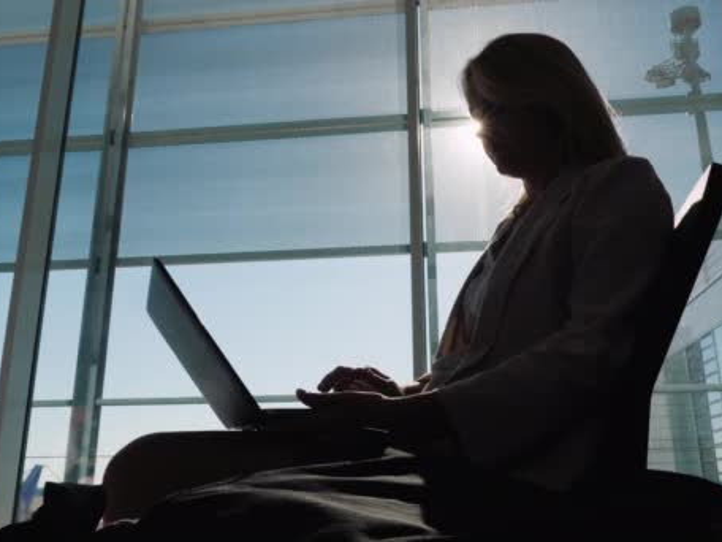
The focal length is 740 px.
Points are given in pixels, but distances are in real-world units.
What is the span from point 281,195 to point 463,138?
1.06 meters

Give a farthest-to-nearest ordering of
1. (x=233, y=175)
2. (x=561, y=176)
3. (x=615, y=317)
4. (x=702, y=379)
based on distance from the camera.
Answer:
(x=233, y=175) → (x=702, y=379) → (x=561, y=176) → (x=615, y=317)

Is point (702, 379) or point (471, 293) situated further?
point (702, 379)

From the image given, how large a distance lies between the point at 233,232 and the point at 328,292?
0.66 m

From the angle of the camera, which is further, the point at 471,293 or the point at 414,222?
the point at 414,222

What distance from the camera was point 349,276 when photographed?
400 centimetres

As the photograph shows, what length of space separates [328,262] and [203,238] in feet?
2.40

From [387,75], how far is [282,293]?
4.40 ft

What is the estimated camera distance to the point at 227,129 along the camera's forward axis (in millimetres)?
4261

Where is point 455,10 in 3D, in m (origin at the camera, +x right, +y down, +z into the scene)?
(0.52, -1.43, 4.05)

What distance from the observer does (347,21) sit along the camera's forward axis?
4246 millimetres

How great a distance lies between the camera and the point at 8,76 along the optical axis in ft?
14.2

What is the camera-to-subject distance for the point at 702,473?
3.40 m

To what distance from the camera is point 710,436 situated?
347 centimetres

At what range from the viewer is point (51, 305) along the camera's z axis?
3.82m

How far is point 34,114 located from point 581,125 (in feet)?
12.6

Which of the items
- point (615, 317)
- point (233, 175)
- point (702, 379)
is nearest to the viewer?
point (615, 317)

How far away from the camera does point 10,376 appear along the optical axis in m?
3.62

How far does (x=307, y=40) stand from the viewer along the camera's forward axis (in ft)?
14.1

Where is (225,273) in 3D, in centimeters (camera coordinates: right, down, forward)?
(-75, 1, 412)

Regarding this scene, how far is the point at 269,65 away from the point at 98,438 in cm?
226

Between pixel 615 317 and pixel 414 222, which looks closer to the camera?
pixel 615 317

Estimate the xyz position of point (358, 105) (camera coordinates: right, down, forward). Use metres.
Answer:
(-0.01, -0.92, 4.13)
